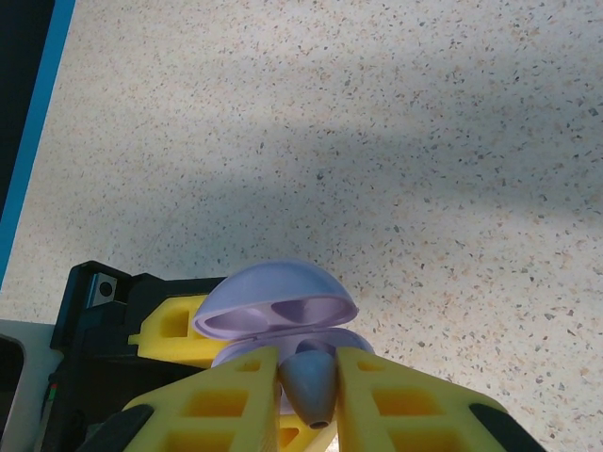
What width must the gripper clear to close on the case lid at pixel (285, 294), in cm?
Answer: Something like 2.0 cm.
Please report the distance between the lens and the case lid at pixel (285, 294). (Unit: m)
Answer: I'd say 0.094 m.
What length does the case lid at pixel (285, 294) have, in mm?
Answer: 41 mm end to end.
